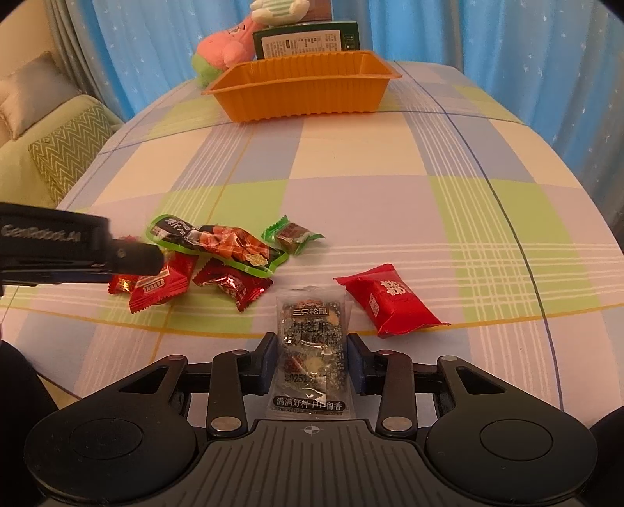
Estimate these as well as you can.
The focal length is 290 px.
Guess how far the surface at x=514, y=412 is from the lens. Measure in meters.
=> Close to 0.052 m.
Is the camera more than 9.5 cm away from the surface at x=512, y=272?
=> Yes
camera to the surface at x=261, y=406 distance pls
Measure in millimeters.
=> Roughly 144 mm.
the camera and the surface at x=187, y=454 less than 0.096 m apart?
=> Yes
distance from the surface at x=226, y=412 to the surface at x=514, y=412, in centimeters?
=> Approximately 7.1 cm.
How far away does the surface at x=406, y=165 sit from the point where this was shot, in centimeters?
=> 29.5 cm from the camera.
